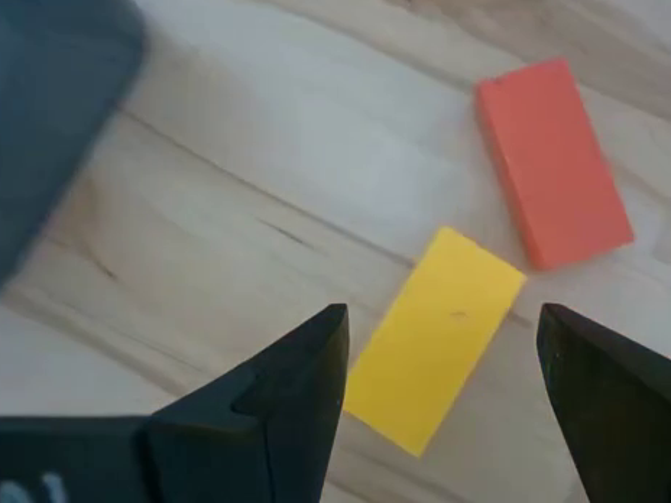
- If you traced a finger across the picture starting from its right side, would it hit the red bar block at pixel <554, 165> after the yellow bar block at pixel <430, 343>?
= no
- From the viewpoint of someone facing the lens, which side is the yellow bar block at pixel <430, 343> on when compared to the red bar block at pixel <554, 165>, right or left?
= right
